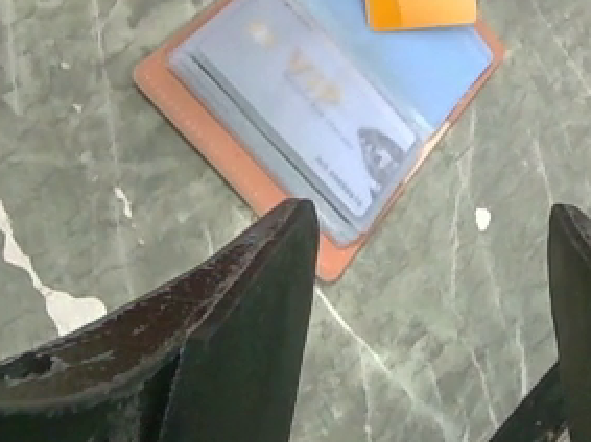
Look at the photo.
the point at [280, 176] camera range (millimetres) = 302
the point at [67, 247] range from camera (millimetres) = 274
estimated 3D distance, the point at [76, 224] to the point at [262, 155] (millimetres) = 66
